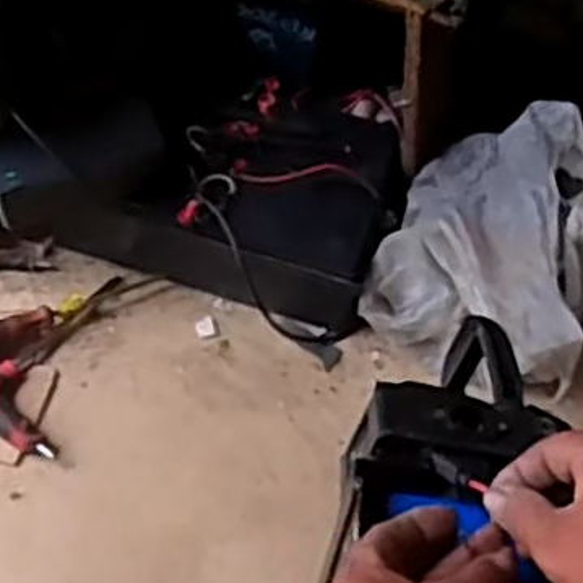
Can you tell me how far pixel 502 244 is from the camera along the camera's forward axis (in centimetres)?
89.7

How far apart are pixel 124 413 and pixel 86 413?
0.03 metres

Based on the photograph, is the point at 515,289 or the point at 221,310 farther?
the point at 221,310

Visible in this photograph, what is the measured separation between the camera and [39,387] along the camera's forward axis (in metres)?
0.94

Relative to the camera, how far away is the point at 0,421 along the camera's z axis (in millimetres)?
898

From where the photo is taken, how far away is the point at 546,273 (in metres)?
0.85

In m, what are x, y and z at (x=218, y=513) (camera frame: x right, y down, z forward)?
(-0.062, 0.188, 0.881)

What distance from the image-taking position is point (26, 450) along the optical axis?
0.90 meters

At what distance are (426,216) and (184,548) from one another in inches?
14.35

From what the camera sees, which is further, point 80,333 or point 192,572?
point 80,333

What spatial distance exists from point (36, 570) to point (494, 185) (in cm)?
51.9

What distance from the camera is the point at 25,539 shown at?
0.86 meters

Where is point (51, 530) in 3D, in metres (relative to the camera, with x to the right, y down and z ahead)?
(-0.202, 0.201, 0.870)

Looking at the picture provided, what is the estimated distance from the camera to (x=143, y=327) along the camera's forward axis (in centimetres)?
100.4

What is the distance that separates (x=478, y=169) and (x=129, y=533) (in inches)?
18.14

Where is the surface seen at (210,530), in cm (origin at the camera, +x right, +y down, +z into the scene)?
(-6.8, 20.0, 87.4)

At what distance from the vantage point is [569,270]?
3.020 feet

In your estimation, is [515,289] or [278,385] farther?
[278,385]

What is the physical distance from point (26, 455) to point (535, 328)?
0.45m

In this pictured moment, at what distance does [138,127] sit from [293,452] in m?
0.33

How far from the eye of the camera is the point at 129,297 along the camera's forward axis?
1.02 meters
